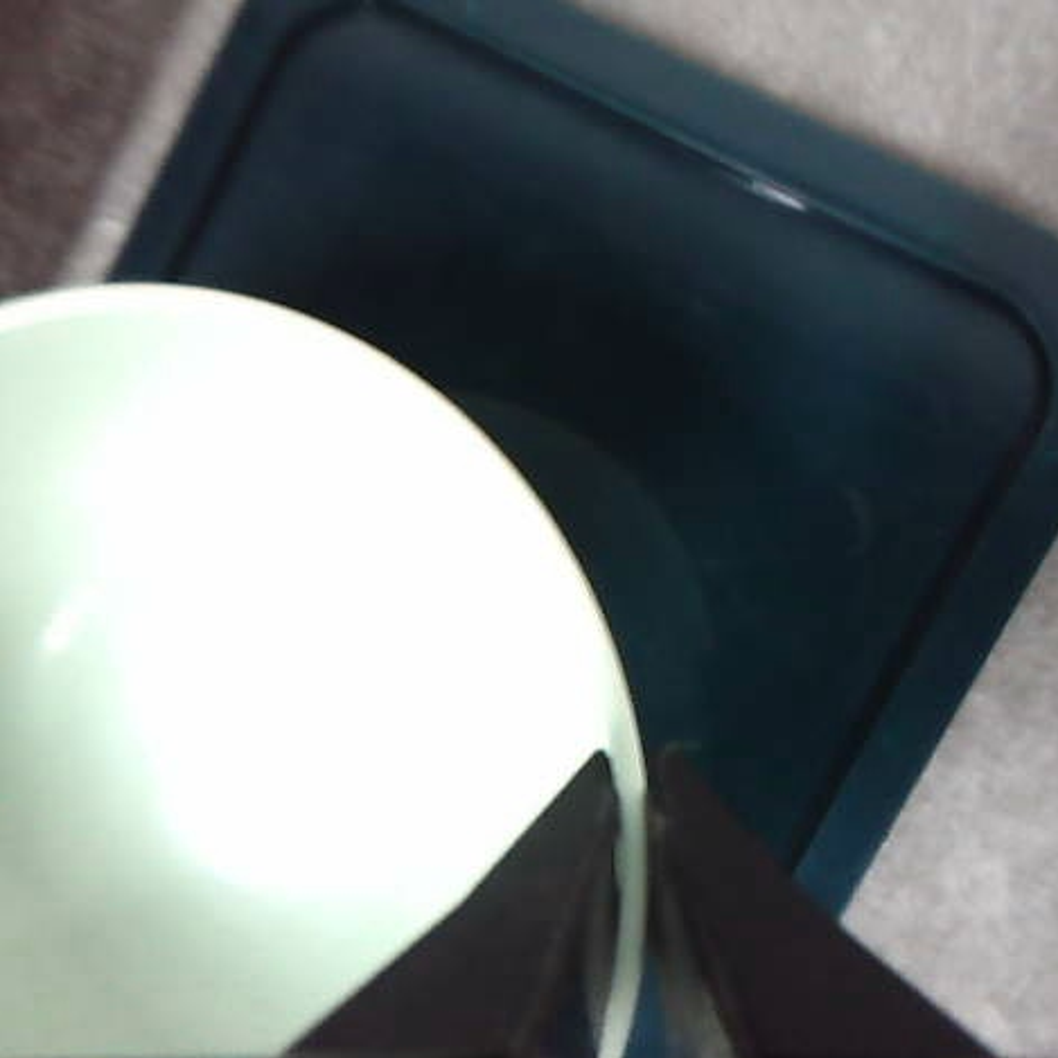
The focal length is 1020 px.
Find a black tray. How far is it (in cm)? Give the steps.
Position in the image: (804, 389)
Edges: (181, 138), (1009, 612)
Apparent span = √((1009 − 181)² + (612 − 138)²) = 954 px
Actual span ≈ 15.7 cm
Distance from the camera = focal length × actual span ÷ apparent span = 1020 × 15.7 ÷ 954 = 16.8 cm
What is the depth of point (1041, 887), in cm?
16.3
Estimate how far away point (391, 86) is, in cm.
17.1
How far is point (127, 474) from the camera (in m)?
0.14
